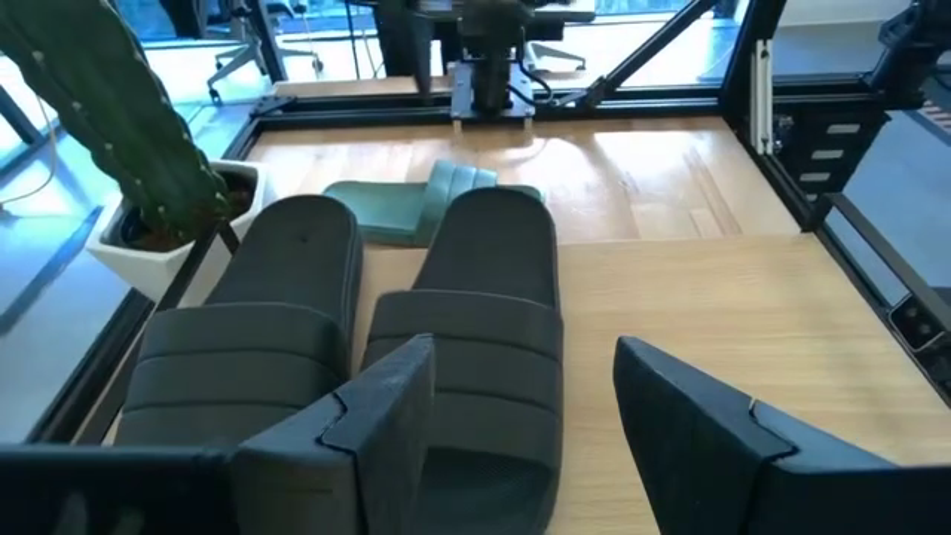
Prompt: Straight-line distance, gripper fingertips to the dark slide near (480, 299)?
(A) 14 cm (B) 10 cm (C) 20 cm (D) 7 cm
Response: (B) 10 cm

